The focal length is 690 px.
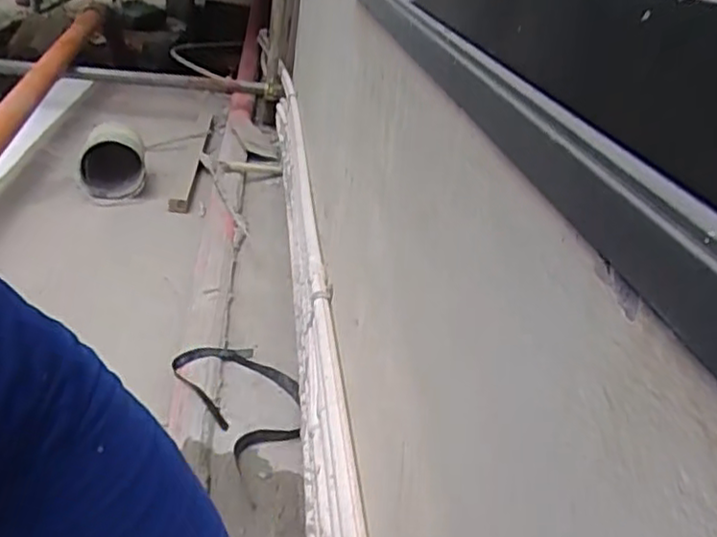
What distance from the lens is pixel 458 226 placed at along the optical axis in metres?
0.483

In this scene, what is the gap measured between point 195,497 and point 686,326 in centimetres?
24.9

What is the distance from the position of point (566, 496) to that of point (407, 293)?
428 mm

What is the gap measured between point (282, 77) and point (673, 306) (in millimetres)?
1885

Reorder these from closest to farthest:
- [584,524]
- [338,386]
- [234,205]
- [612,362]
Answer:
[612,362] < [584,524] < [338,386] < [234,205]

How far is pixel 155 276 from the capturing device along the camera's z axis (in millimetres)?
1542

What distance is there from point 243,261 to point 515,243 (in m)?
1.237

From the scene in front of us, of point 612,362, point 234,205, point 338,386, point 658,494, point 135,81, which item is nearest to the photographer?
point 658,494

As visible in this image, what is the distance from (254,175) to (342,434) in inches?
48.13

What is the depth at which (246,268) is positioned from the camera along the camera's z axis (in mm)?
1523

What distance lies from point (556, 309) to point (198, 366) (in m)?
1.014

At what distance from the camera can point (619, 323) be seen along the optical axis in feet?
0.813

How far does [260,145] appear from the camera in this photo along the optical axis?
2016 mm

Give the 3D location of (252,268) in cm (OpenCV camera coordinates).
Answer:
(-23.1, -0.1, 151.9)

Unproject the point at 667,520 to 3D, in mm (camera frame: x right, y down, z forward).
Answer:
(96, 78, 215)

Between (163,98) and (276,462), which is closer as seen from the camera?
(276,462)

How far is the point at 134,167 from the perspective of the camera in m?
1.656

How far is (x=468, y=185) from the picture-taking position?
458mm

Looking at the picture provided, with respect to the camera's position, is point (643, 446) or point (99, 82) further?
point (99, 82)

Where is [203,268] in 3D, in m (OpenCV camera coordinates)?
(-0.340, 0.001, 1.518)

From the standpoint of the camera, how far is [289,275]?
1449 mm

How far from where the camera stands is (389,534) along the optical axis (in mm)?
591

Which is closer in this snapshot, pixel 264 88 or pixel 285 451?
pixel 285 451
